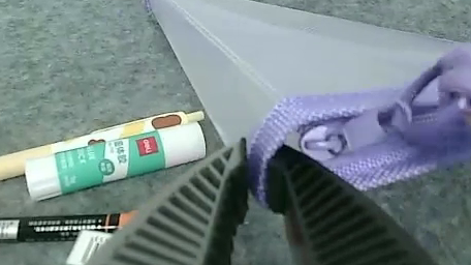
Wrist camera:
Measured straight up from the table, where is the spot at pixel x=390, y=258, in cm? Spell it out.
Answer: thirteen centimetres
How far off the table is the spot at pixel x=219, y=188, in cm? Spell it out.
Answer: eleven centimetres
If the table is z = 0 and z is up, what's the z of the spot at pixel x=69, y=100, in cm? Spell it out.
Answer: zero centimetres
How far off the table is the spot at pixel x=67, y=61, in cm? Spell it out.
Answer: zero centimetres
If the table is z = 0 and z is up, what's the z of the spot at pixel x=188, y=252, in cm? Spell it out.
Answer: twelve centimetres
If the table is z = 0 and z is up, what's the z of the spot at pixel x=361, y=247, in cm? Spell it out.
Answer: thirteen centimetres
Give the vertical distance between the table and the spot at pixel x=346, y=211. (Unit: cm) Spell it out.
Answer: twelve centimetres
